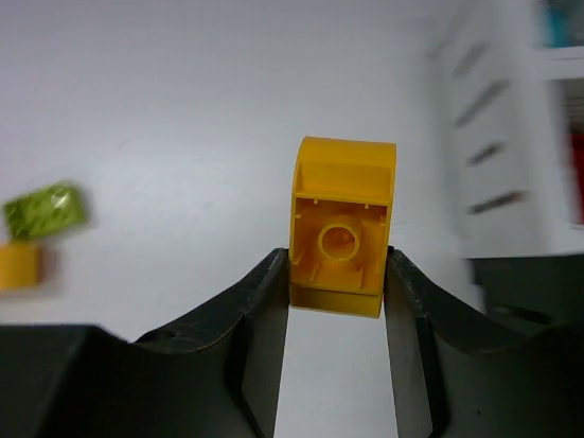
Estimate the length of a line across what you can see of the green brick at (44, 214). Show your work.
True size: about 3.3 cm
Endpoints: (36, 190), (51, 234)
Size in the image = sqrt((51 - 36)^2 + (234 - 190)^2) = 46 px
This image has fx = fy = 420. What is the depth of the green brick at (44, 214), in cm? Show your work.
Distance = focal length * true size / size in the image = 420 * 3.3 / 46 = 30.1 cm
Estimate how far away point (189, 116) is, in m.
0.330
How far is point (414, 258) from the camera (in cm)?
31.7
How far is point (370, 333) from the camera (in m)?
0.308
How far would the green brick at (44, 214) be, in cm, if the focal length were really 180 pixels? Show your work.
Distance = focal length * true size / size in the image = 180 * 3.3 / 46 = 12.9 cm
